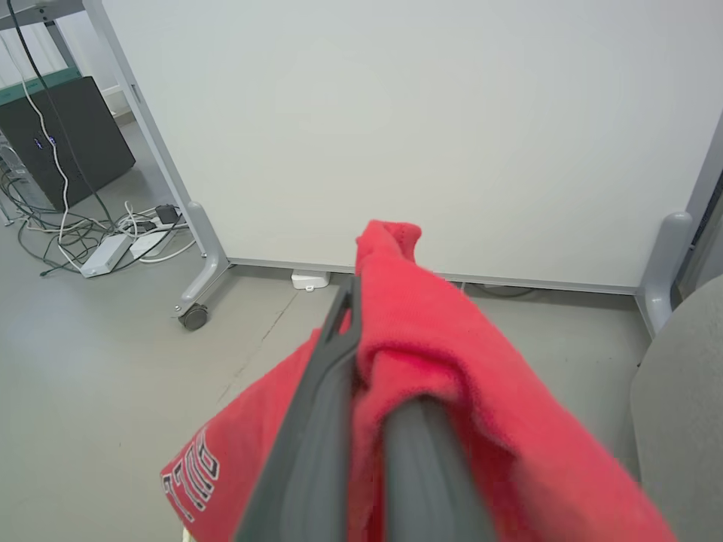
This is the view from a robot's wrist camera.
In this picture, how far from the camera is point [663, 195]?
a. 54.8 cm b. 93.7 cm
a
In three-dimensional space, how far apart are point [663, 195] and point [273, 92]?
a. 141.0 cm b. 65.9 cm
b
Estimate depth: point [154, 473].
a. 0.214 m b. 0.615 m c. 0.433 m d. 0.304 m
b
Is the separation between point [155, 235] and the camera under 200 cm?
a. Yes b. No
a
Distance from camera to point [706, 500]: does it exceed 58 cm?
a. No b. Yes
a
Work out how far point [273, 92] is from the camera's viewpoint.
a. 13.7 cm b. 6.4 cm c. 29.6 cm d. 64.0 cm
d
